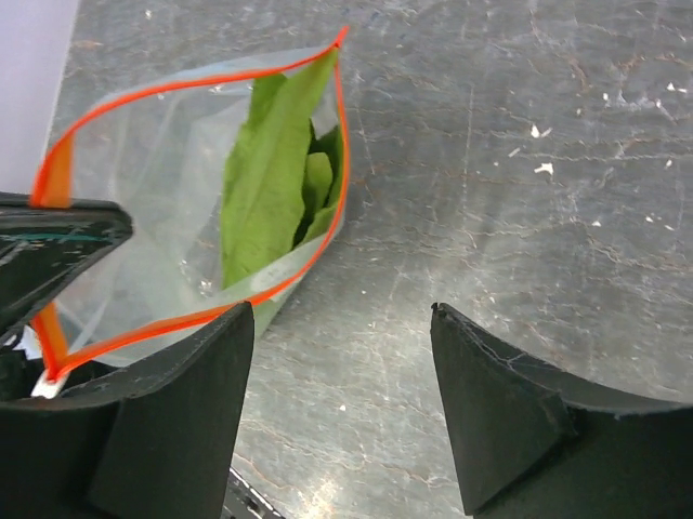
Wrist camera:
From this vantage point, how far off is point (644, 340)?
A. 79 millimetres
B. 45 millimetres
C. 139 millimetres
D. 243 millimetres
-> D. 243 millimetres
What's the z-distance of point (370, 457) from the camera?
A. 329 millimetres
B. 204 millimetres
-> A. 329 millimetres
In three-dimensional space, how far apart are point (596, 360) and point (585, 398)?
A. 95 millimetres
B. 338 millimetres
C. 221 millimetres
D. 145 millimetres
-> C. 221 millimetres
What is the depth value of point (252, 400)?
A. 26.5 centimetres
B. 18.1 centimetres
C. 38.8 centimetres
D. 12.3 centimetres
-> C. 38.8 centimetres
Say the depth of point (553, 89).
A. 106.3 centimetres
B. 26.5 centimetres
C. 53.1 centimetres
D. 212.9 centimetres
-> B. 26.5 centimetres
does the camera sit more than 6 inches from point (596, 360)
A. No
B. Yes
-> B. Yes
